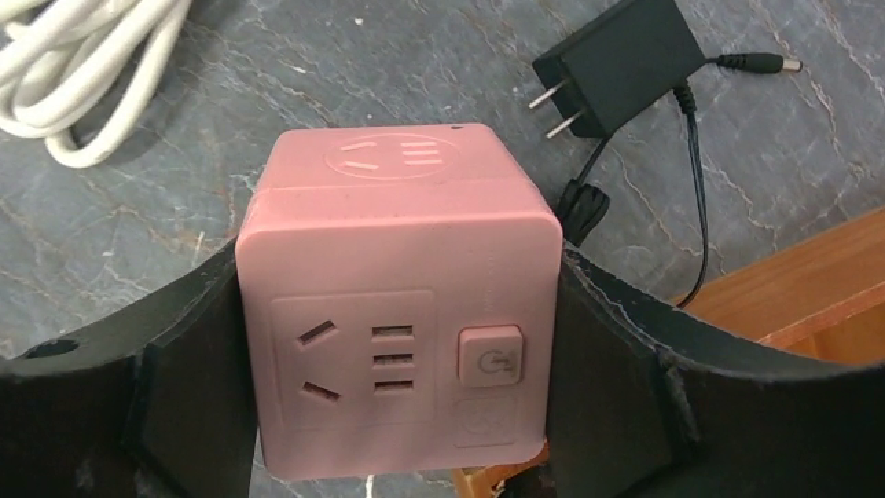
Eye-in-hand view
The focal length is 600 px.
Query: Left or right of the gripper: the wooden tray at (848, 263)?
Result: right
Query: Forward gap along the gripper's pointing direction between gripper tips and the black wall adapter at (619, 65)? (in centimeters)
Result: roughly 7.7 centimeters
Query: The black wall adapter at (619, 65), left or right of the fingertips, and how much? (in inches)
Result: 2.9 inches right
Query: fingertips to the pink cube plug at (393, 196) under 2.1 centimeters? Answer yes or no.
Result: no
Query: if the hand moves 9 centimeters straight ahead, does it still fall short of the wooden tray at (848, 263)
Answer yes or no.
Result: no
